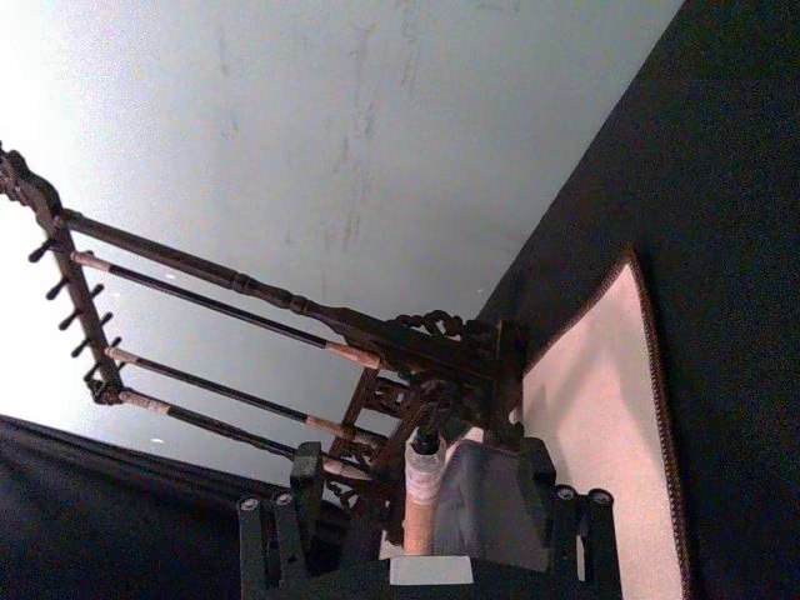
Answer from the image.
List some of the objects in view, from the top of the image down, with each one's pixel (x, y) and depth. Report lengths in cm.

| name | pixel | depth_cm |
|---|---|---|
| dark wooden brush rack | [435, 368] | 33.0 |
| beige felt mat | [595, 398] | 24.0 |

